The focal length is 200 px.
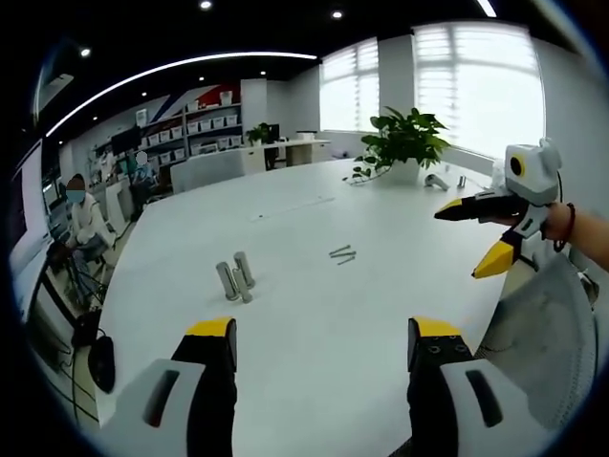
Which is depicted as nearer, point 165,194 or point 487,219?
point 487,219

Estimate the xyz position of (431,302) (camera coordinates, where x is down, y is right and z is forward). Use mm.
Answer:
(119, 202, 262)

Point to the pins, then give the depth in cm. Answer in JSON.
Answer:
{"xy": [235, 278], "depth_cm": 28.3}

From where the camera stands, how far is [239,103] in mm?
4299

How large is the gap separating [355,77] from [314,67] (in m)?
1.483

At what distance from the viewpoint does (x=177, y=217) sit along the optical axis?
640mm

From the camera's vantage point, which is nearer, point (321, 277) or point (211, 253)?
point (321, 277)

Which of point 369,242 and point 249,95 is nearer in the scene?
point 369,242

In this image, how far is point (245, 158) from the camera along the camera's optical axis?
108.52 inches

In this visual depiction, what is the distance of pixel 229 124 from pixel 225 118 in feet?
0.759

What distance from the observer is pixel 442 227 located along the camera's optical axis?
18.65 inches

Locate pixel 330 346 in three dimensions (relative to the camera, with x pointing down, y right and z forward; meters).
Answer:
(0.150, 0.031, 0.225)

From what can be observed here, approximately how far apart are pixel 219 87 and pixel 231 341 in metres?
6.023

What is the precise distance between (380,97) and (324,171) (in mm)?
2414

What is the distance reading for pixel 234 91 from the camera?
4.275 m

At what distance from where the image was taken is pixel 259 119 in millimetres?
4726

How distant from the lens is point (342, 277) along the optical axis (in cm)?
34.0

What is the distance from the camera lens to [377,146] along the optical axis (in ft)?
2.584
